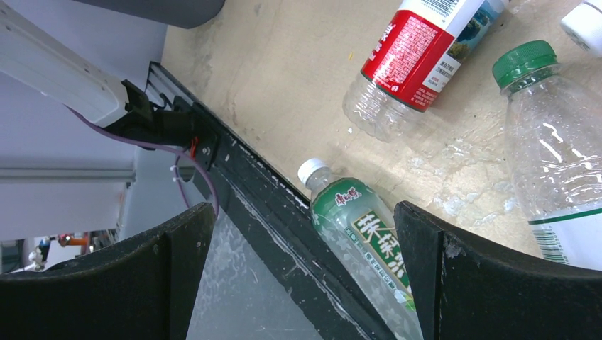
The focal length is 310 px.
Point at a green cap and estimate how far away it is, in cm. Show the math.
Position in the image: (532, 56)
Opposite edges: (516, 48), (528, 72)
Apparent size = √((528 - 516)² + (72 - 48)²) = 27 px
True size ≈ 1.6 cm
Distance from the camera = focal length × true size / apparent size = 310 × 1.6 / 27 = 18.4 cm
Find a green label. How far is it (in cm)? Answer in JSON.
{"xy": [373, 229], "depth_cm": 24.3}
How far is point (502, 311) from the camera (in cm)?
6.7
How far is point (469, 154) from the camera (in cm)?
24.0
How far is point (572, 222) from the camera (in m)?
0.151
